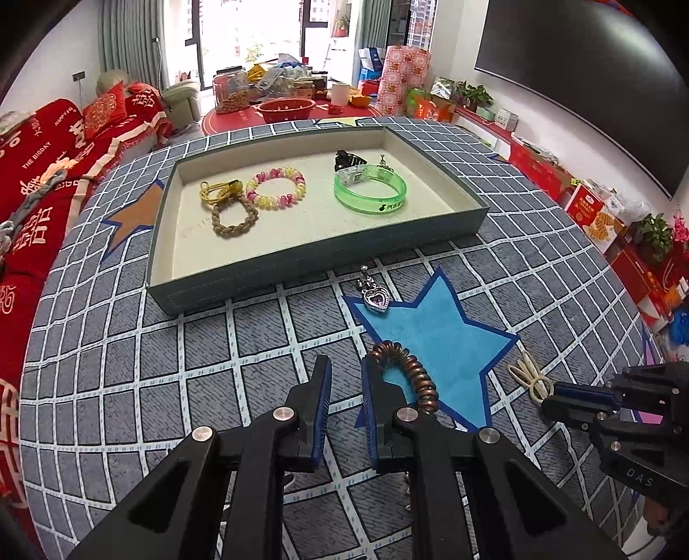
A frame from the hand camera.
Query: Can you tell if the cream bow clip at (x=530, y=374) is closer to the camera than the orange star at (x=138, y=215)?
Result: Yep
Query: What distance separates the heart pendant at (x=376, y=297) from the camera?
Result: Roughly 18.5cm
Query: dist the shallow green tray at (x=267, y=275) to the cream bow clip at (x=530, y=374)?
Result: Roughly 20.3cm
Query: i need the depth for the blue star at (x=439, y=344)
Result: Roughly 17.0cm
